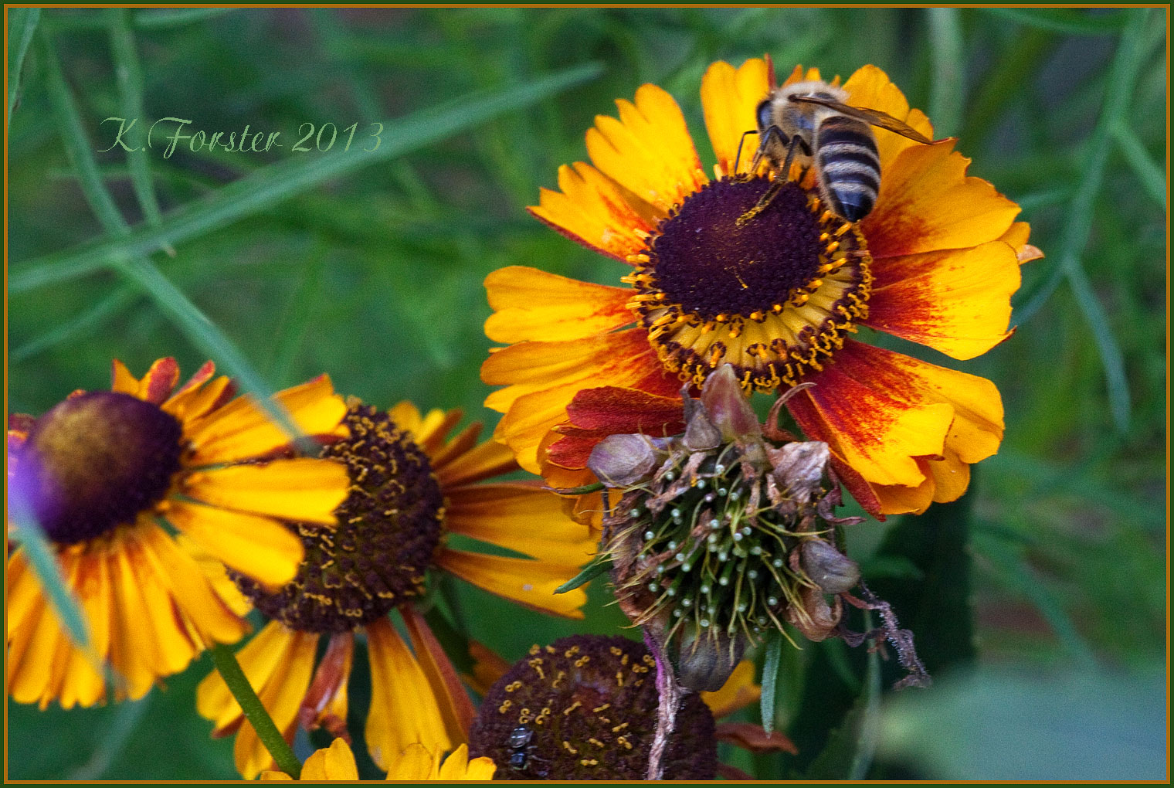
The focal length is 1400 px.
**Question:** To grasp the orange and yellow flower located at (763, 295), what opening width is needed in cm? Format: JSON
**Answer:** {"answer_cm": 4.4}

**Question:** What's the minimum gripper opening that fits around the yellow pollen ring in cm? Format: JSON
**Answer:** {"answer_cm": 1.9}

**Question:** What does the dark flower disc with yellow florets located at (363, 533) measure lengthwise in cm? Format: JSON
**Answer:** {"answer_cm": 1.9}

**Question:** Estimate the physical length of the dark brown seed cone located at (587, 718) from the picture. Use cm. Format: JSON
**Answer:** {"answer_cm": 1.9}

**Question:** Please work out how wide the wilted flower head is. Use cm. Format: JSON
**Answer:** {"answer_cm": 2.1}

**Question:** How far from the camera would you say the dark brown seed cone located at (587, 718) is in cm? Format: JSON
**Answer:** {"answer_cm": 11.6}

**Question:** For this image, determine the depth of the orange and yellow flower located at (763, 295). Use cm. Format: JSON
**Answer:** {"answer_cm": 11.8}

